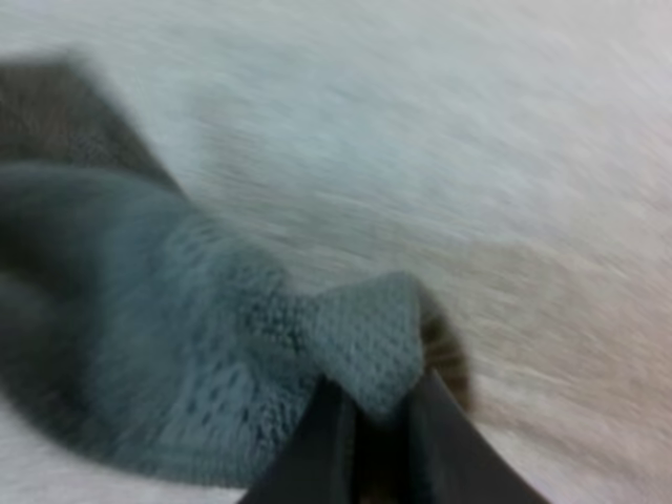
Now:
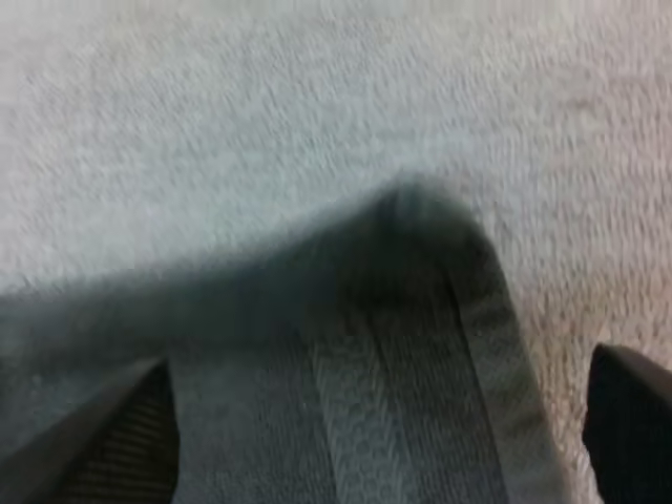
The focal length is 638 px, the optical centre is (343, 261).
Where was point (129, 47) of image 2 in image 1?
out of view
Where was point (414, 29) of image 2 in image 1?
out of view
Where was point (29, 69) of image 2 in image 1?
out of view
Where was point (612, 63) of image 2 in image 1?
out of view
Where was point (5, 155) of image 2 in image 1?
out of view
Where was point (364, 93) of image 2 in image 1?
out of view
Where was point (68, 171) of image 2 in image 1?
out of view
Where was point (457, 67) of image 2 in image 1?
out of view
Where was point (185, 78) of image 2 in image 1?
out of view
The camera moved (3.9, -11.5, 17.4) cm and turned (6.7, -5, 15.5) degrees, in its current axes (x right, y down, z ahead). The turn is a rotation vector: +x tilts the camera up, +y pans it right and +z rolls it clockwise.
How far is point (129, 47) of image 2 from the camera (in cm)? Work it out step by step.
Same point in image 1: out of view, so can't triangulate
Depth ≈ 27.0 cm
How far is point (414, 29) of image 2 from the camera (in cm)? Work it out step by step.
Same point in image 1: out of view, so can't triangulate
Depth ≈ 23.3 cm
